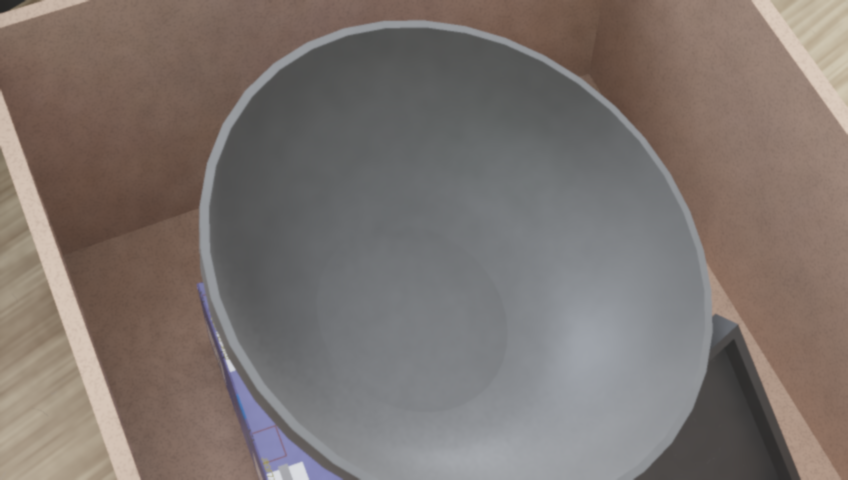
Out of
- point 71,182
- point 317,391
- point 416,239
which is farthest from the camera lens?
point 71,182

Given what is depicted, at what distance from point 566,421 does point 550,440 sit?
0.011 m

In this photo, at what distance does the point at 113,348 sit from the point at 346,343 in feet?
0.622

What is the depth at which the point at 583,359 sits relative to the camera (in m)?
0.560

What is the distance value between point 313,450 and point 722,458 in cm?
19.7

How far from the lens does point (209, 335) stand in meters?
0.681

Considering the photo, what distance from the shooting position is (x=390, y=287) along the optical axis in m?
0.558

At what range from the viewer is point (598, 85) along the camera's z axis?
77.2cm

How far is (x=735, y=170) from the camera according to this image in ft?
2.148

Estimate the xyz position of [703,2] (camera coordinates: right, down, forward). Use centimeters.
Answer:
(11.9, -10.1, 62.8)

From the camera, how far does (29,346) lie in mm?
692

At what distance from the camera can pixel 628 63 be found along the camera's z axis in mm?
726

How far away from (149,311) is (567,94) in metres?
0.246

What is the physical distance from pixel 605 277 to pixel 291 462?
15.0 centimetres

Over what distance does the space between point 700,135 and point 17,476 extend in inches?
13.58

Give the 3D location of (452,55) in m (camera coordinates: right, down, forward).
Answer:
(0.011, -0.070, 0.560)

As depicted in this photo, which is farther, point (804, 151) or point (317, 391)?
point (804, 151)

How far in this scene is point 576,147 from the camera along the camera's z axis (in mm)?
574

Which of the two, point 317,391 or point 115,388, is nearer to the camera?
point 317,391

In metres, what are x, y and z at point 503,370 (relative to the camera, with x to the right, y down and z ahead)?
(0.030, 0.049, 0.559)

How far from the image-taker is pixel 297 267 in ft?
1.789

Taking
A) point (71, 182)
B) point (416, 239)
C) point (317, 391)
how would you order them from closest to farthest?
point (317, 391), point (416, 239), point (71, 182)
